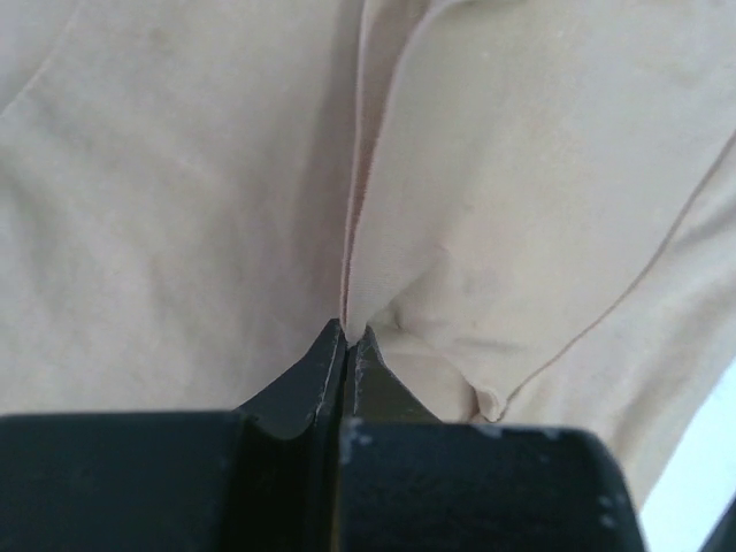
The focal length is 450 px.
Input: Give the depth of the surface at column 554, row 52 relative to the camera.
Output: The depth is 0.166m.
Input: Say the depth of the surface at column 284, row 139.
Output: 0.149m, roughly.
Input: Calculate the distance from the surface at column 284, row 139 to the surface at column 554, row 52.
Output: They're about 0.105m apart.
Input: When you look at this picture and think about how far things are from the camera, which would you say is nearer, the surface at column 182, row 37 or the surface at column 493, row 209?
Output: That would be the surface at column 182, row 37.
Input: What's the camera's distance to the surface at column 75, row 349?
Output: About 0.145m.
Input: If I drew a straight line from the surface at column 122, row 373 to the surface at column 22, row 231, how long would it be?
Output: That's roughly 0.053m.
